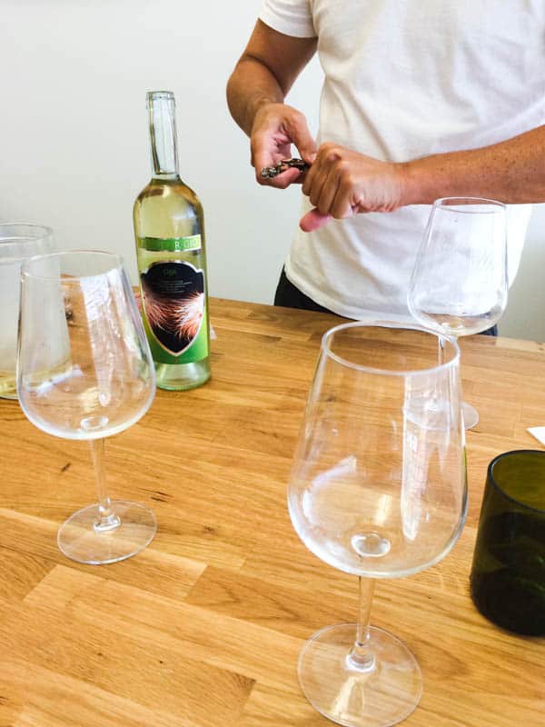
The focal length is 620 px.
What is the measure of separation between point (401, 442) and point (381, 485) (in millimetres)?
34

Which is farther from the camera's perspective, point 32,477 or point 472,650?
point 32,477

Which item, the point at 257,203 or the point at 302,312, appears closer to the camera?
the point at 302,312

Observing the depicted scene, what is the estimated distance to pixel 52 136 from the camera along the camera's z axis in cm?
217

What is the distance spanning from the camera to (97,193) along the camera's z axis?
2193 mm

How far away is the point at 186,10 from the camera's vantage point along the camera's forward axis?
1.82 metres

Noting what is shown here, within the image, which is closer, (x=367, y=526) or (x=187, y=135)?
(x=367, y=526)

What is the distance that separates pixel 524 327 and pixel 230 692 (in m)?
1.70

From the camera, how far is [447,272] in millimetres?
647

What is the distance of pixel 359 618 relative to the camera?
1.26ft

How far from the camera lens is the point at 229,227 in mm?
2043

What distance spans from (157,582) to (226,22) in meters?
1.78

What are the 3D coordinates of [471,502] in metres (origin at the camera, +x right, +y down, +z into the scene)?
(0.17, 0.12, 0.54)

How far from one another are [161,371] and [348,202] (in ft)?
1.05

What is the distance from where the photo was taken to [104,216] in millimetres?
2221

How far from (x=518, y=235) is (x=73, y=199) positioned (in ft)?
5.64

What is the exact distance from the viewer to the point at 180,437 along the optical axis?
2.07 feet

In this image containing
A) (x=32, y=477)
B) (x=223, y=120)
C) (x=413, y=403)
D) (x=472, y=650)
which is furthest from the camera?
(x=223, y=120)

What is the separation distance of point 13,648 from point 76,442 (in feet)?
0.81

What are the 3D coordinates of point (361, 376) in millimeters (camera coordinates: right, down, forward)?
(44, 6, 301)

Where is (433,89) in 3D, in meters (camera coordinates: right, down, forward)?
(0.23, -0.39, 0.88)

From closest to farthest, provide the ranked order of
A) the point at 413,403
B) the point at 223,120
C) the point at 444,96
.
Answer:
the point at 413,403
the point at 444,96
the point at 223,120

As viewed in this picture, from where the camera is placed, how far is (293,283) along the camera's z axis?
1.09 m
